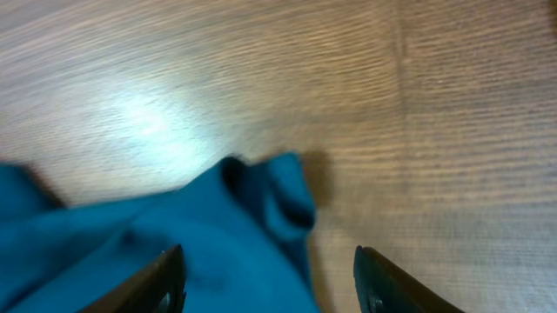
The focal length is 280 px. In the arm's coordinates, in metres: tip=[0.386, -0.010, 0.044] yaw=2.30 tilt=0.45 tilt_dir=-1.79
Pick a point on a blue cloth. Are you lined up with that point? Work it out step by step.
Blue cloth: pixel (238, 216)
Spot straight below the gripper: (301, 220)
Error right in the picture ≈ -0.031 m
Error up in the picture ≈ 0.001 m
Picture right, in the arm's axes = (cos(yaw), sin(yaw)) = (cos(2.30), sin(2.30)) = (-0.666, 0.746)
Picture up, in the arm's axes = (-sin(yaw), cos(yaw)) = (-0.746, -0.666)
Move = error right × picture right + error up × picture up = -0.031 × (-0.666, 0.746) + 0.001 × (-0.746, -0.666) = (0.020, -0.024) m
New position = tip + move = (0.386, -0.010) + (0.020, -0.024) = (0.406, -0.034) m
Distance to move = √(0.020² + (-0.024)²) = 0.031 m
Lined up (within 0.02 m)? 0.031 ≥ 0.02, so no
